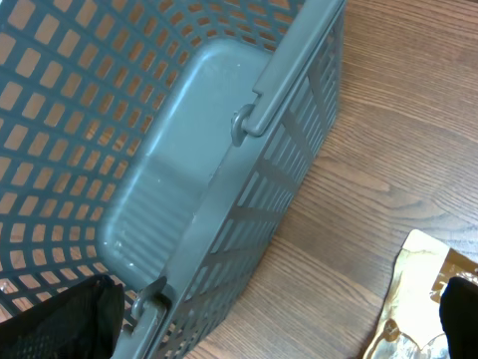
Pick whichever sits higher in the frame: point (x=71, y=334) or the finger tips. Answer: The finger tips
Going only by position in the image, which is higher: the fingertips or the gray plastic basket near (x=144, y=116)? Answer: The gray plastic basket near (x=144, y=116)
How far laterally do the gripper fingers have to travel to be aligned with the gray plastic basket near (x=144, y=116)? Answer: Left: 7.0 inches
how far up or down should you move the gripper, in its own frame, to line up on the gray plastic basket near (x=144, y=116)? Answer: Down: 1.7 inches
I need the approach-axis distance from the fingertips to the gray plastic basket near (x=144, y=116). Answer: Approx. 14.4 inches
